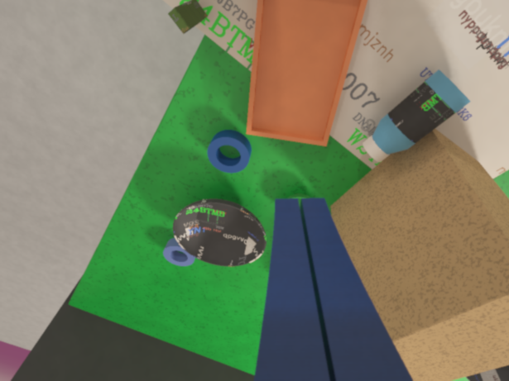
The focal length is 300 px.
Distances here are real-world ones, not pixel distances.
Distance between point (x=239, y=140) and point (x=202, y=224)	179 mm
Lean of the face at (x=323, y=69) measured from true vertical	90 deg
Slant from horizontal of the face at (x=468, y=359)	0 deg
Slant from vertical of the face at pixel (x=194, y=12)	0 deg
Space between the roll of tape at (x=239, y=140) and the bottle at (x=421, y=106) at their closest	136 mm
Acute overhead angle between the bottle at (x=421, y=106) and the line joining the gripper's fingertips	52 deg
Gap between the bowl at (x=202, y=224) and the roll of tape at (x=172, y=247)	25 mm
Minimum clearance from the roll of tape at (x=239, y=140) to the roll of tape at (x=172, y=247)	187 mm
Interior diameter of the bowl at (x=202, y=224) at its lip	138 mm
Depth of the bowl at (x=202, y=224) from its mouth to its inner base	30 mm
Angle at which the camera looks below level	49 deg
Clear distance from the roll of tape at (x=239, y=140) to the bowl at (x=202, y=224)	42 mm
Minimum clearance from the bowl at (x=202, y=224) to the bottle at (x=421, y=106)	173 mm
